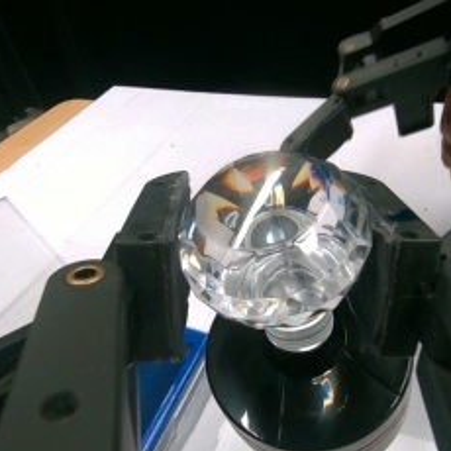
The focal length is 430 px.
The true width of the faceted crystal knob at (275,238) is 4cm.
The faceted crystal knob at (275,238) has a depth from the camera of 9cm.
